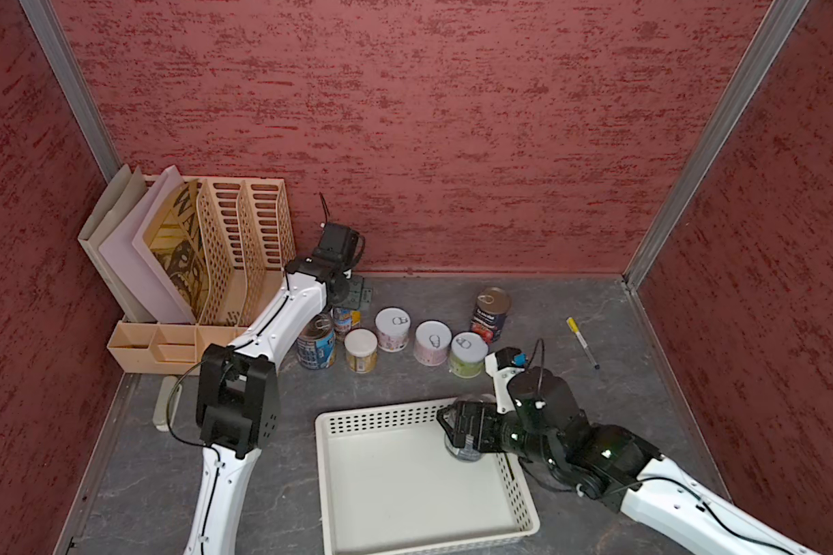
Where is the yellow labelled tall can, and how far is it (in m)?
(348, 317), 1.041 m
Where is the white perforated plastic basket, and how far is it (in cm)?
(392, 487), 90.1 cm
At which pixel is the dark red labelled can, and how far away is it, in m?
(493, 302), 1.039 m
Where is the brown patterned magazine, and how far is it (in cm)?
(174, 236), 98.4 cm
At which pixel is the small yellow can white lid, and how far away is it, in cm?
(361, 344), 101.3 cm
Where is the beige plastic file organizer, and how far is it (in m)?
(251, 223), 1.101 m
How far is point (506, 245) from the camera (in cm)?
119.8
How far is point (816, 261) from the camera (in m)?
0.756
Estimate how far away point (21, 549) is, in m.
0.786
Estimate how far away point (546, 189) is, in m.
1.076
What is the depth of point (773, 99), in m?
0.842
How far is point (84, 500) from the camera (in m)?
0.923
